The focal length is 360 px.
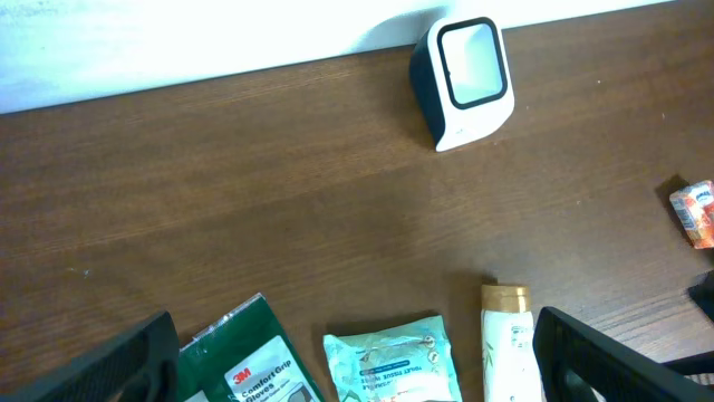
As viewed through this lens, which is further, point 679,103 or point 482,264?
point 679,103

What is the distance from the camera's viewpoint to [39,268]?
328 millimetres

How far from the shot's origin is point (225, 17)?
318 millimetres

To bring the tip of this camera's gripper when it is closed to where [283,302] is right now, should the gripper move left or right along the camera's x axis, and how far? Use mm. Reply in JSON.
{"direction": "left", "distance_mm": 74}

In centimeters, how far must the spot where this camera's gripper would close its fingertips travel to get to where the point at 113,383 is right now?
5.4

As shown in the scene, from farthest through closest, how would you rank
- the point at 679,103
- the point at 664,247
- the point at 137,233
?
the point at 679,103
the point at 664,247
the point at 137,233

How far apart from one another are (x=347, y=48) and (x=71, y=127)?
11.81 inches

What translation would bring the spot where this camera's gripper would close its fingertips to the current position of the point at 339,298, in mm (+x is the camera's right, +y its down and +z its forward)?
(-18, 66, 279)

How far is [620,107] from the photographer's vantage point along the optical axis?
500 mm

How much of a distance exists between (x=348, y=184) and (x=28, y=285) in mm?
312

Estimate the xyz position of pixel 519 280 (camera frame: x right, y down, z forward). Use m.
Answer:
(0.186, 0.092, 0.417)

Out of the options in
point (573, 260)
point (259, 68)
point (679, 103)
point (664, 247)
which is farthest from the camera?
point (679, 103)

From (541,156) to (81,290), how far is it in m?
0.523

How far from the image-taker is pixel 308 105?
0.411 metres

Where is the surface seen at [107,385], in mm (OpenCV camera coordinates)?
(-49, 36, 70)

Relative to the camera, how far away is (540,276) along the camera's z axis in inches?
16.68

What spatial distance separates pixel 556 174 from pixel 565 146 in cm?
4.3

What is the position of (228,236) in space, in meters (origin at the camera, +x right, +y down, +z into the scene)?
(-0.132, 0.035, 0.366)

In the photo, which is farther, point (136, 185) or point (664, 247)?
point (664, 247)

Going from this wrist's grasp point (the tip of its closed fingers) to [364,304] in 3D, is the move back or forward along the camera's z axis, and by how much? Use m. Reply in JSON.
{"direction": "forward", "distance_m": 0.283}

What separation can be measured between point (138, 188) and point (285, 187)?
14.3 centimetres

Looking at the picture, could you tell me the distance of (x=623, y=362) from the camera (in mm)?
66

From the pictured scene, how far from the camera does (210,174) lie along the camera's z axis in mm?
375

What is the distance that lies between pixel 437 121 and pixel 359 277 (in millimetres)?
188

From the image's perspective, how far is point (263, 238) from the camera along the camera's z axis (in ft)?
1.220

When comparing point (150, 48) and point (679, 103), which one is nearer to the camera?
point (150, 48)

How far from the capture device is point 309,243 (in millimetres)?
380
